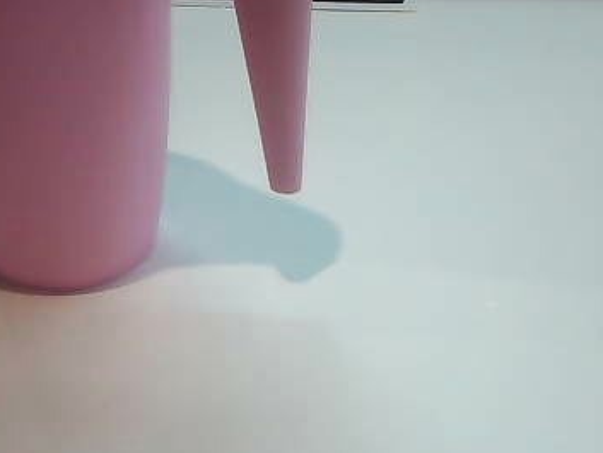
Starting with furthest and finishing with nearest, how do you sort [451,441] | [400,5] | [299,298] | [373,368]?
[400,5], [299,298], [373,368], [451,441]

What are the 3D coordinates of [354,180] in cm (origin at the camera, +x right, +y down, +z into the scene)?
(2.8, -2.4, 41.4)

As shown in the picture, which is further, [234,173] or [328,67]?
[328,67]

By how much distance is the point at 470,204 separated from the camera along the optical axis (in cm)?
38.8

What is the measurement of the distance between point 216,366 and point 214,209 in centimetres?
11.8

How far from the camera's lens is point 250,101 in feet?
1.66

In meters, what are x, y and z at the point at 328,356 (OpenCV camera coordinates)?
(0.011, 0.051, 0.303)

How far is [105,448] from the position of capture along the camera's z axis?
0.886 ft

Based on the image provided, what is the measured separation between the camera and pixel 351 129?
18.29 inches

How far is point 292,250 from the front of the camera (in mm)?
365

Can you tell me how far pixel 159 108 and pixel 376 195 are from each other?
0.13 metres

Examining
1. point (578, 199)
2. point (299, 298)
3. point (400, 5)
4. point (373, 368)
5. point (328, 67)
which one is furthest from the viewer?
point (400, 5)

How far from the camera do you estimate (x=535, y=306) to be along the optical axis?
1.050 feet

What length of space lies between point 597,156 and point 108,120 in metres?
0.26

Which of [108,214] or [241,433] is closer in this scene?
[241,433]

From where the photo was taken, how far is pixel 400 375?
0.29 metres

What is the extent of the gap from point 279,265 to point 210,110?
17.8 cm

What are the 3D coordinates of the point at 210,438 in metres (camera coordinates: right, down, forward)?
(-0.032, 0.075, 0.271)

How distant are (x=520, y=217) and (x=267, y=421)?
0.17m

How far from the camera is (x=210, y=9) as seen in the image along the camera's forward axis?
26.05 inches

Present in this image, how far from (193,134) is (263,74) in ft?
0.66

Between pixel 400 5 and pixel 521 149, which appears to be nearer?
pixel 521 149

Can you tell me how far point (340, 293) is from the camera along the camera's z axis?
33.5 cm
